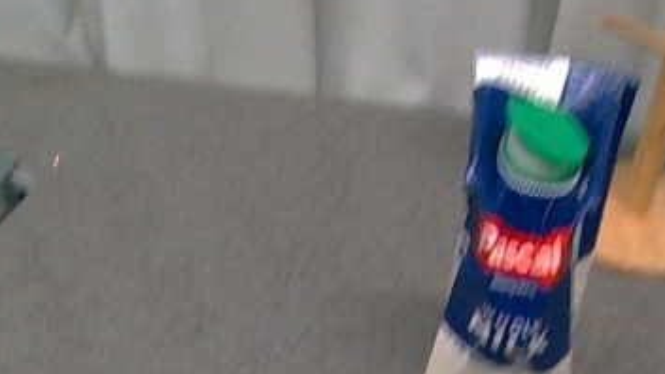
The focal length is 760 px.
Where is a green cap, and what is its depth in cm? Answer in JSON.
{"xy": [546, 146], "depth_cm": 26.9}
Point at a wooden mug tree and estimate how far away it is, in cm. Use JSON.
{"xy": [664, 225], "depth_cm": 54.8}
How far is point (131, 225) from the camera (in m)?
0.537
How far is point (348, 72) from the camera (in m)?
0.683
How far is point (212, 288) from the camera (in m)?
0.492
